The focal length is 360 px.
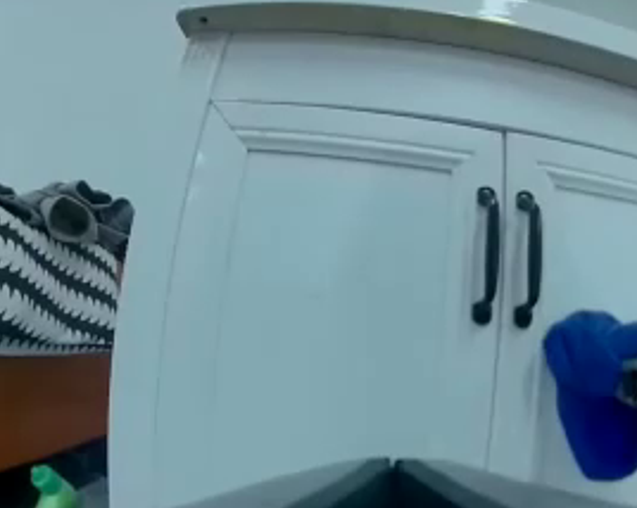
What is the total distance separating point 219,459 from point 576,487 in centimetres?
32.0

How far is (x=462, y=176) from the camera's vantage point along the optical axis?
11.91 inches

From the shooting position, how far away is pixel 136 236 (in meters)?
0.33

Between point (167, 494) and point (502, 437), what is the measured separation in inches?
11.81

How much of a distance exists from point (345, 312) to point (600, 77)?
376mm

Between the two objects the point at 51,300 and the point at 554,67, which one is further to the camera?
the point at 51,300

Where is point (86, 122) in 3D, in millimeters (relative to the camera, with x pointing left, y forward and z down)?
(697, 988, -394)

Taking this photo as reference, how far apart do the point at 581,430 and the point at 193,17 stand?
0.54 metres

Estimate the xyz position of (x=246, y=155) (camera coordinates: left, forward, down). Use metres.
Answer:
(0.068, 0.332, -0.091)

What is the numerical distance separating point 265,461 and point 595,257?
0.35m

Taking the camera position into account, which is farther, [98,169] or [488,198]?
[98,169]

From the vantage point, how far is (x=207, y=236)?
32.0 cm

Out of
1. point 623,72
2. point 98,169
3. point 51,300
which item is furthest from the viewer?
point 98,169

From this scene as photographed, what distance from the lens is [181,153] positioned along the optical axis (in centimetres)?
33.9

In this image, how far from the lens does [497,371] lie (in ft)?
0.86

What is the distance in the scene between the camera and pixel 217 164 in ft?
1.09

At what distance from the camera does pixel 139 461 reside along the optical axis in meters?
0.29

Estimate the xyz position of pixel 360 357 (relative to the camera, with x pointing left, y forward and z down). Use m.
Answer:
(-0.033, 0.283, 0.085)

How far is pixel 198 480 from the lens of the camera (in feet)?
0.91

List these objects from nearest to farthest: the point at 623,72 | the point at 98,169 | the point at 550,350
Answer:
the point at 550,350, the point at 623,72, the point at 98,169

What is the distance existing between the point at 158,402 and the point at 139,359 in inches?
1.62

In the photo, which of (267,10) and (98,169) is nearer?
(267,10)

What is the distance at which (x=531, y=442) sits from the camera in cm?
24.6
